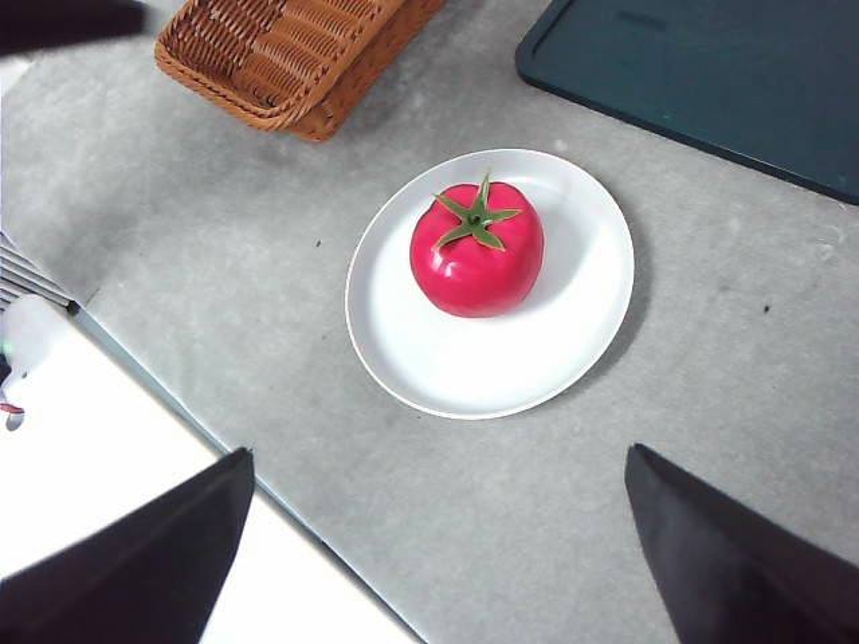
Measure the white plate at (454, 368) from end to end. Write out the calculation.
True size ≈ 18.5 cm
Opposite edges: (384, 388), (593, 180)
Apparent size = √((593 - 384)² + (388 - 180)²) = 295 px
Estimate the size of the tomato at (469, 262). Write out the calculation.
True size ≈ 8.2 cm
Opposite edges: (446, 310), (509, 184)
Apparent size = √((509 - 446)² + (310 - 184)²) = 141 px
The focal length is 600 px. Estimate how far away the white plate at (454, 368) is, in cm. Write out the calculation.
Distance = focal length × true size / apparent size = 600 × 18.5 / 295 = 37.6 cm
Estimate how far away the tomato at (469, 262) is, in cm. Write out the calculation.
Distance = focal length × true size / apparent size = 600 × 8.2 / 141 = 34.9 cm
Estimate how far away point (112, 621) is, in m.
0.078
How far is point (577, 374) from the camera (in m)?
0.337
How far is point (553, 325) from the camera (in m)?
0.367
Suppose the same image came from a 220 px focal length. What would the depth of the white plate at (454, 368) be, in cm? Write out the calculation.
Distance = focal length × true size / apparent size = 220 × 18.5 / 295 = 13.8 cm
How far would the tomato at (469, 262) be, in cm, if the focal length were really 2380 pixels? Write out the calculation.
Distance = focal length × true size / apparent size = 2380 × 8.2 / 141 = 138.4 cm
